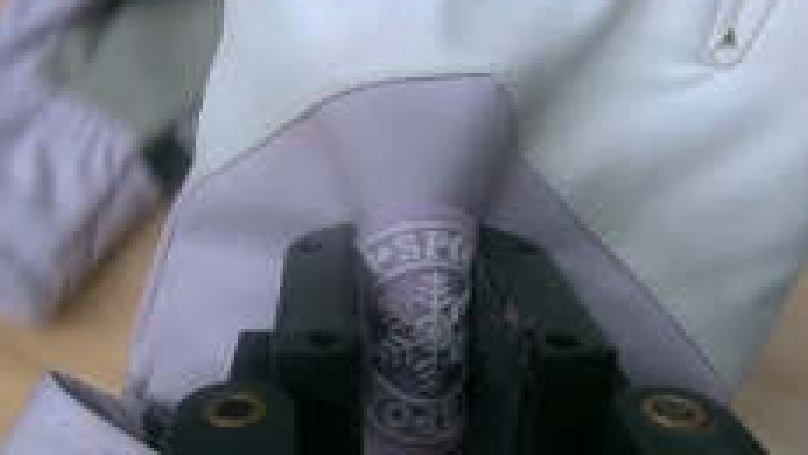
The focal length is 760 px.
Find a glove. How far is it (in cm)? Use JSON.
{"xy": [564, 33], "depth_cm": 9.4}
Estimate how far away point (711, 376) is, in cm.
10.7
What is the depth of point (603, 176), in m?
0.10
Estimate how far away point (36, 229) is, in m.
0.22
